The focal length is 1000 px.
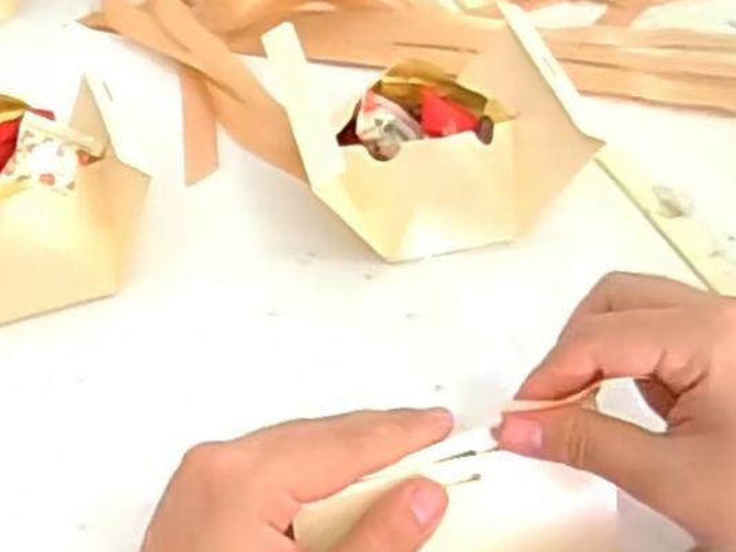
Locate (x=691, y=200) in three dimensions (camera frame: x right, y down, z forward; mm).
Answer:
(183, -43, 565)

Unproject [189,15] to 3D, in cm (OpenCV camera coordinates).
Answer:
(-11.4, -16.6, 63.8)

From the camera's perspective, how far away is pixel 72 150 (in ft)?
1.67

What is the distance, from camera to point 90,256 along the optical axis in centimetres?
50.1

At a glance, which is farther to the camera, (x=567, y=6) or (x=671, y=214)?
(x=567, y=6)

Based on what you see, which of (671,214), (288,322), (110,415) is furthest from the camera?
(671,214)

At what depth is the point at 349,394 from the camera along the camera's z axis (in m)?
0.48

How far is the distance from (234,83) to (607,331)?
12.84 inches

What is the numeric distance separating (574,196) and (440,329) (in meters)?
0.13

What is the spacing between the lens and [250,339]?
494 millimetres

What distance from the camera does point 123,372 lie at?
1.557 feet

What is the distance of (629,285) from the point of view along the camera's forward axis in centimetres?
38.6

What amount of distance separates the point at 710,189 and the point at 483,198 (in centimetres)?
14.7

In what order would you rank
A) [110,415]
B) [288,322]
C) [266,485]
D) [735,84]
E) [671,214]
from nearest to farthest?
1. [266,485]
2. [110,415]
3. [288,322]
4. [671,214]
5. [735,84]

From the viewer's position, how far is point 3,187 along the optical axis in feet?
1.59

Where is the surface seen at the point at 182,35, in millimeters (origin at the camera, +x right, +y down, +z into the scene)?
(-117, -152, 629)

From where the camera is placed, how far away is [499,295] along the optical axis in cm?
51.0

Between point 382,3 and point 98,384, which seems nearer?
point 98,384

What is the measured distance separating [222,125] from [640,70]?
0.28 metres

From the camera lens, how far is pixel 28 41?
637mm

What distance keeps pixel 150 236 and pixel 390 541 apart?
24.9cm

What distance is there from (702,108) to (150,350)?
0.39m

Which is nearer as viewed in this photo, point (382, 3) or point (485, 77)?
point (485, 77)
